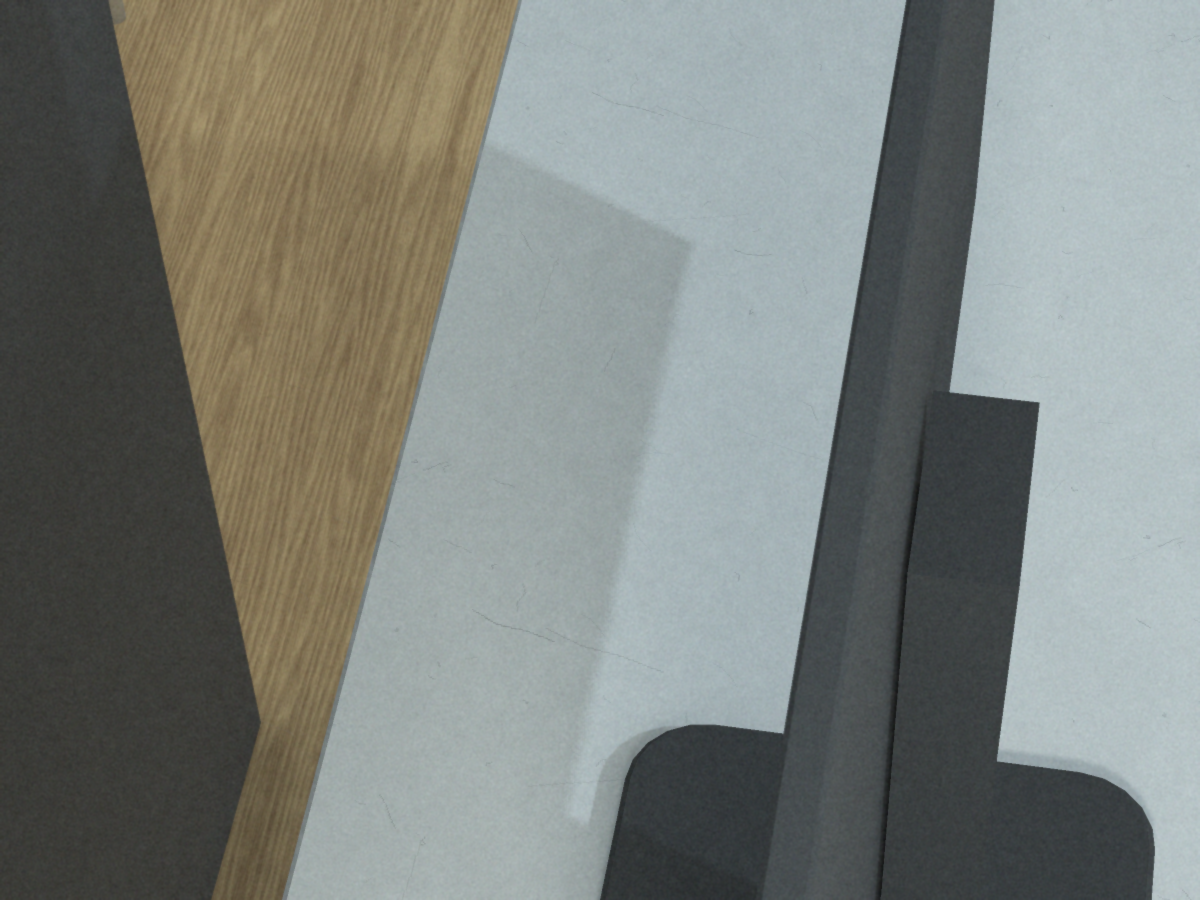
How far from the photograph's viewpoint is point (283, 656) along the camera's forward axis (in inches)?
73.39

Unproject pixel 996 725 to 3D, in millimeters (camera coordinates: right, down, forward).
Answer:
(94, 65, 692)

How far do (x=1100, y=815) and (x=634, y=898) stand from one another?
0.151 m

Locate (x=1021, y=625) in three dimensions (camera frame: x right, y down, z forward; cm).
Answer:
(14.3, 5.9, 98.9)

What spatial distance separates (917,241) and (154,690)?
3.632 feet

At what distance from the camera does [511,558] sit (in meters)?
1.014

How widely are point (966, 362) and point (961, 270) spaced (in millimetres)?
165

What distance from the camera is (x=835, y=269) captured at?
1.097 m

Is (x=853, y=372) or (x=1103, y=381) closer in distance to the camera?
(x=853, y=372)

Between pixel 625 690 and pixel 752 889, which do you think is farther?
pixel 625 690

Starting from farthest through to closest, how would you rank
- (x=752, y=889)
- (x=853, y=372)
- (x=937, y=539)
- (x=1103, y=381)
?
(x=1103, y=381) > (x=752, y=889) > (x=937, y=539) > (x=853, y=372)

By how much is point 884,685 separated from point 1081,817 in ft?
1.037

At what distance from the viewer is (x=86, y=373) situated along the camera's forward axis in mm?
1398

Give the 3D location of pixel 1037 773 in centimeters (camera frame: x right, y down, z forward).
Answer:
(14.1, 10.4, 93.9)

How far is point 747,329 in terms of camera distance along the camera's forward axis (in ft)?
3.541

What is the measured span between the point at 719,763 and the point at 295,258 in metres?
1.197

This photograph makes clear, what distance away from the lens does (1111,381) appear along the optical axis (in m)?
1.057

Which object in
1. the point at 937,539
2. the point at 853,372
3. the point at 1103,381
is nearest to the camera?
the point at 853,372

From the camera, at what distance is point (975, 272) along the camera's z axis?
1094mm

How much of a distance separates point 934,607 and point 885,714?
0.088 ft

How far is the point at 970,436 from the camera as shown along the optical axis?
0.678 m

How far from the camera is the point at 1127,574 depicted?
1.001 metres
